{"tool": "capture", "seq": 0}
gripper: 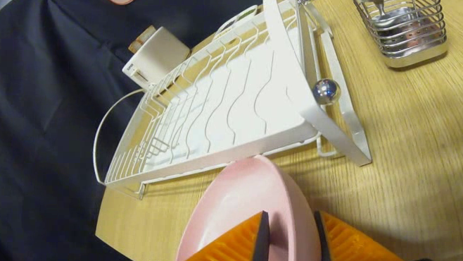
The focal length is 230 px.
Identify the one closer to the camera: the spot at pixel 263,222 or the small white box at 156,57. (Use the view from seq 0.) the spot at pixel 263,222
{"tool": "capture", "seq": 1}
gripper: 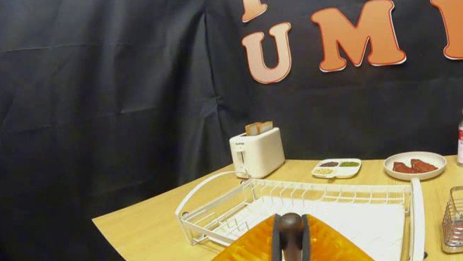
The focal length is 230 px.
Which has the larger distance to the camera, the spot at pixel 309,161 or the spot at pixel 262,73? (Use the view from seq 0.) the spot at pixel 262,73
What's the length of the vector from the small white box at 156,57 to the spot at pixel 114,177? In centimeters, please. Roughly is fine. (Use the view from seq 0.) 42 cm
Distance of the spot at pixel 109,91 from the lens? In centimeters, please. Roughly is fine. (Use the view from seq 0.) 105 cm
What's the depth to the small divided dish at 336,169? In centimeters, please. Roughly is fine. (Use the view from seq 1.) 67 cm
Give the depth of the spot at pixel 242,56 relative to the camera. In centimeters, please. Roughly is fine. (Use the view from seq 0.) 40 cm
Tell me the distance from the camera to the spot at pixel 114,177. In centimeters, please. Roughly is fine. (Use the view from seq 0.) 37 cm
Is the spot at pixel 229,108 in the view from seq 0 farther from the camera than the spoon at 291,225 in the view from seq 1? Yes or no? yes
